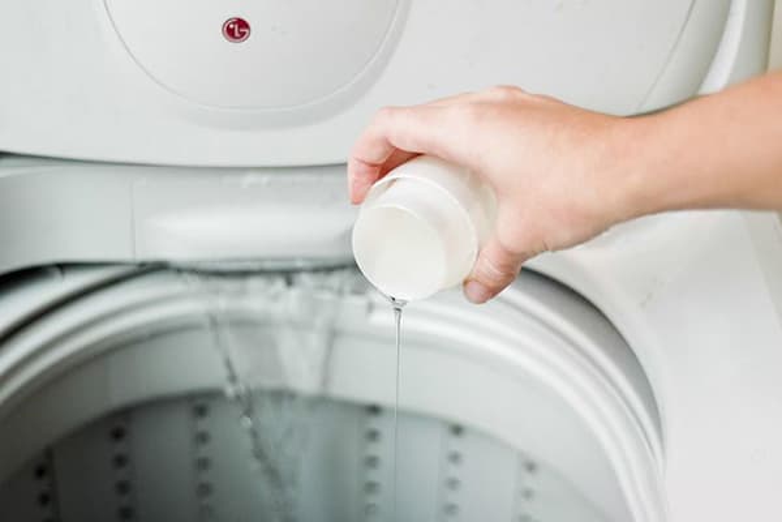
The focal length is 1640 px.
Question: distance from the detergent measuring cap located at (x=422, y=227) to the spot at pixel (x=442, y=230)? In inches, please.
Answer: ~0.4in

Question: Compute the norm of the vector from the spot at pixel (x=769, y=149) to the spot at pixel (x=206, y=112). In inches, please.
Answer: Roughly 14.0in.

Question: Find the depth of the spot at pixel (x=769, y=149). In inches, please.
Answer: Close to 26.4in.

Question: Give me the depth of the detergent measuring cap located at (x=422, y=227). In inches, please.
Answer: It's 29.8in away.

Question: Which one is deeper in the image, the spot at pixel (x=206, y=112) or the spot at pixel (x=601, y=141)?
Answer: I think the spot at pixel (x=206, y=112).

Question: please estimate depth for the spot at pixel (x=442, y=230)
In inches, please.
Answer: Estimated at 29.8in.

